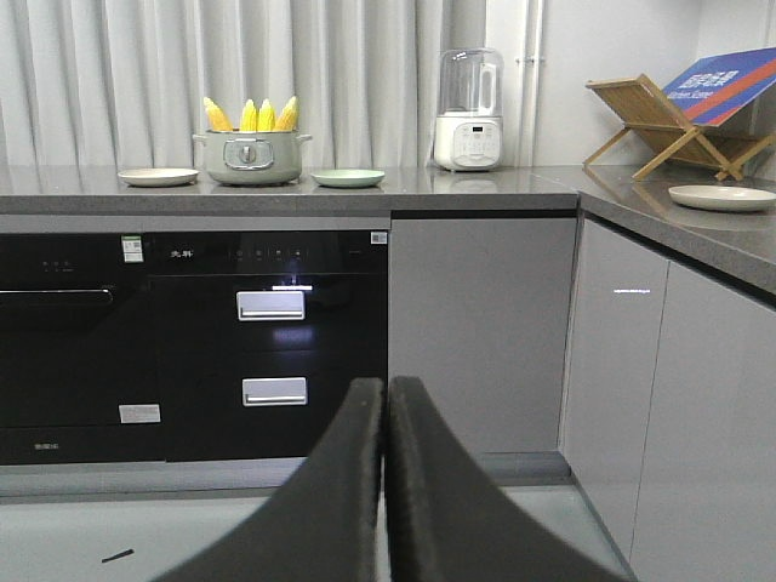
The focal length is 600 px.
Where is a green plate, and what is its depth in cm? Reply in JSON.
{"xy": [346, 177], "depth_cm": 152.0}
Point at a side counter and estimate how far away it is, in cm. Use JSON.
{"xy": [643, 212], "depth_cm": 116.2}
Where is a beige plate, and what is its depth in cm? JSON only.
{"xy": [157, 177], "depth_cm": 148.6}
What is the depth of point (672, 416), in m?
1.055
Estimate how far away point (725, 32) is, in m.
1.832
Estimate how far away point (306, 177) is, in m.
1.714
